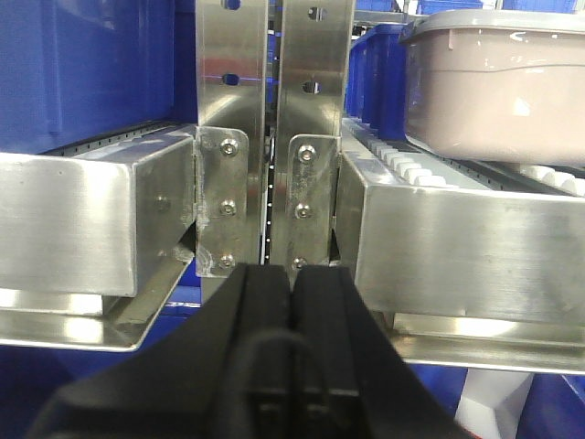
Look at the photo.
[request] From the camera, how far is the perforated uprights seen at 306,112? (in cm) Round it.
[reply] around 33 centimetres
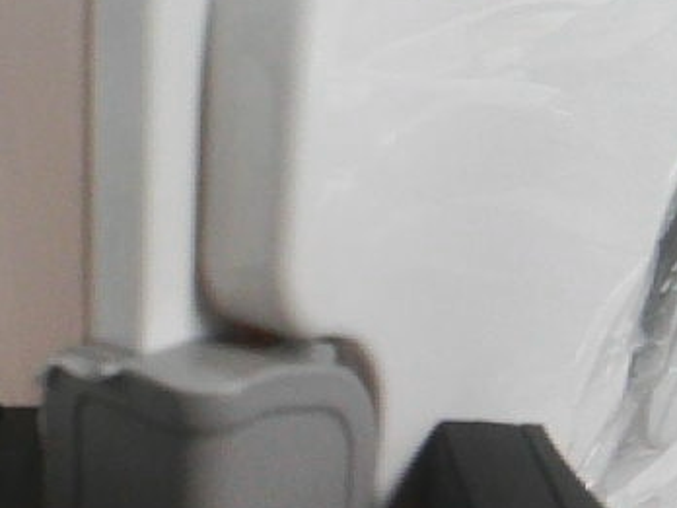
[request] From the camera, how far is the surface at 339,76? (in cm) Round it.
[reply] around 9 centimetres
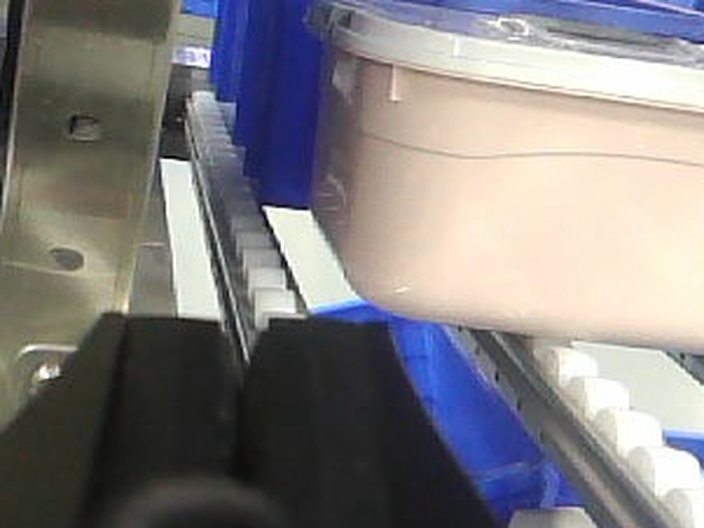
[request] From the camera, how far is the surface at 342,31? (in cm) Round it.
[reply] around 57 centimetres
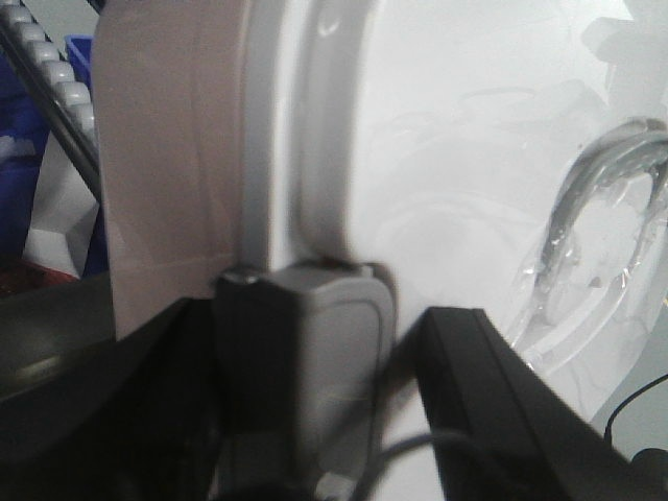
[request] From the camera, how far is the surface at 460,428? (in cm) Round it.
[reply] around 8 centimetres
